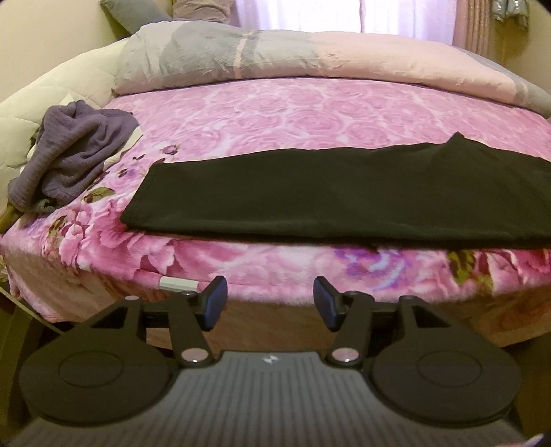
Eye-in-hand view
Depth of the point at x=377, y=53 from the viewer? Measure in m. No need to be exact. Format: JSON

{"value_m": 0.68}

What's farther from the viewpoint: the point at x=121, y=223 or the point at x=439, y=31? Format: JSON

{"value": "point at x=439, y=31"}

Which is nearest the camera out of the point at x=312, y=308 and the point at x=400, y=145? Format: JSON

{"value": "point at x=312, y=308"}

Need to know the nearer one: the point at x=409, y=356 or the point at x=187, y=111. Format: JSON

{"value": "point at x=409, y=356"}

